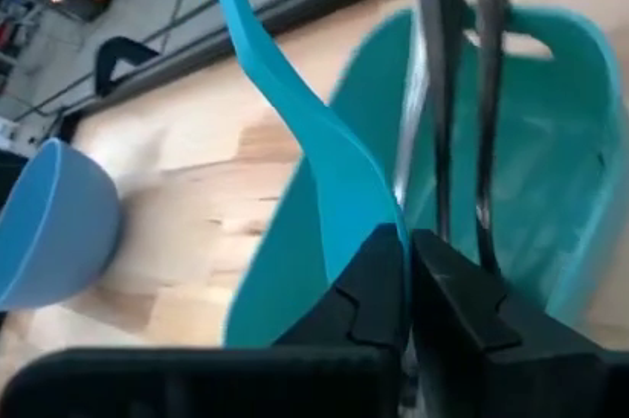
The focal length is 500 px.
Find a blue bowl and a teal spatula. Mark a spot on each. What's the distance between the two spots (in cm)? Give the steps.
Blue bowl: at (57, 231), depth ≈ 37.3 cm
Teal spatula: at (358, 206), depth ≈ 11.5 cm
Difference in the image plane ≈ 23.2 cm
Depth difference = 37.3 − 11.5 = 25.8 cm
Straight-line distance = √(difference in the image plane² + depth difference²) = √(23.2² + 25.8²) = 34.7 cm
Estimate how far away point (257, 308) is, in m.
0.190
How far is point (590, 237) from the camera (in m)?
0.129
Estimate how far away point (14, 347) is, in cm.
53.2
